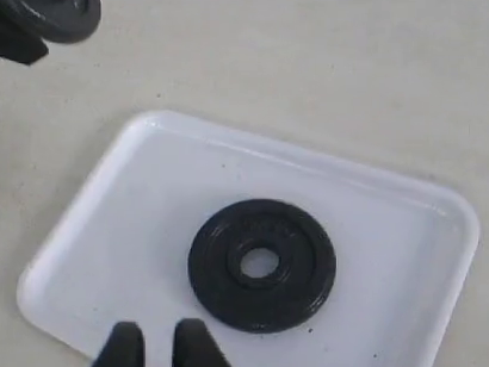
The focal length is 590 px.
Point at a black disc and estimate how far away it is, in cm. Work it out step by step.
Pixel: (272, 300)
Edge pixels: (193, 243), (331, 289)
Size in pixels = √((331 − 193)² + (289 − 243)²) = 145 px
Real size ≈ 9.2 cm
Depth = focal length × real size ÷ size in pixels = 590 × 9.2 ÷ 145 = 37.4 cm
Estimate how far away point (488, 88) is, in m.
0.410
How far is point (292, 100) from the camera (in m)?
0.450
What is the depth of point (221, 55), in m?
0.494
